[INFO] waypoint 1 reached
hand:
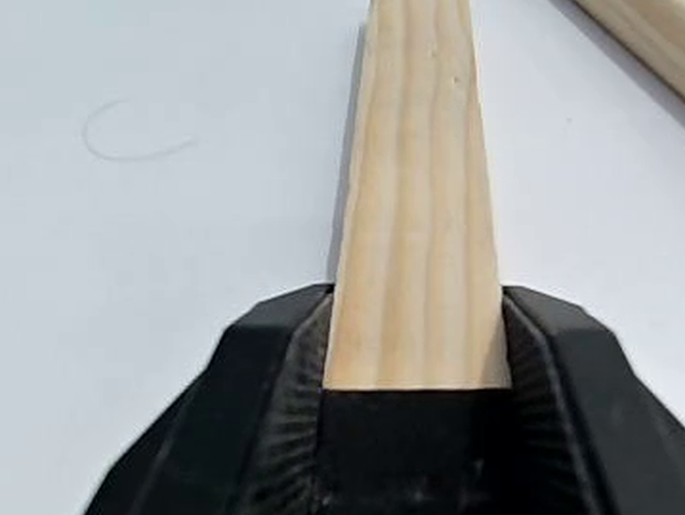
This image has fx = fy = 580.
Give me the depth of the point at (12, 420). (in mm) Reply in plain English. Maybe 106 mm.
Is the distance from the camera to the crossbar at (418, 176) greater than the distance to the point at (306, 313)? Yes.
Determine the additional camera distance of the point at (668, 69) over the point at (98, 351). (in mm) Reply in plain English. Estimated 42 mm.
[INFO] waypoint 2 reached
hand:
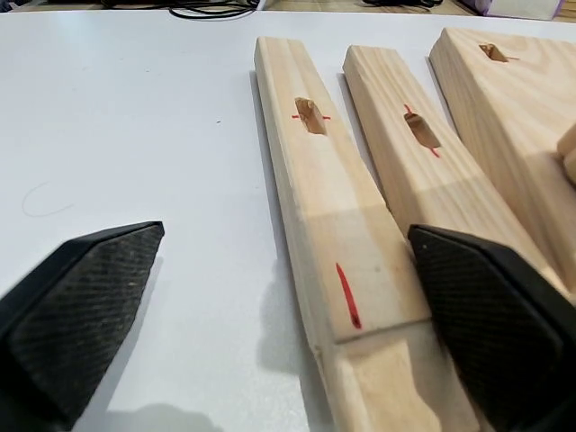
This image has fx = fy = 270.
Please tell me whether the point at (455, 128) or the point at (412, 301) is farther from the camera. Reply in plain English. Probably the point at (455, 128).
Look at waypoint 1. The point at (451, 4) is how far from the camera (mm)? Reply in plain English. Estimated at 165 mm.
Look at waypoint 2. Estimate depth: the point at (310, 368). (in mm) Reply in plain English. Roughly 88 mm.
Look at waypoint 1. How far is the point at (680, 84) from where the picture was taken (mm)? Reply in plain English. Estimated at 154 mm.
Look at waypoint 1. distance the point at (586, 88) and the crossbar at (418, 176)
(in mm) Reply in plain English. They're about 78 mm apart.
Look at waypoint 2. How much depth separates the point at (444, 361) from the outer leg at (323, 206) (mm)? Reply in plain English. 24 mm.
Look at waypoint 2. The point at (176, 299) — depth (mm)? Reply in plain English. Somewhere near 100 mm.
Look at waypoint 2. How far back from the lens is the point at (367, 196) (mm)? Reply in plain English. Roughly 102 mm.
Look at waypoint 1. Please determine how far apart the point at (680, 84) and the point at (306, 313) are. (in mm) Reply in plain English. I'd say 134 mm.
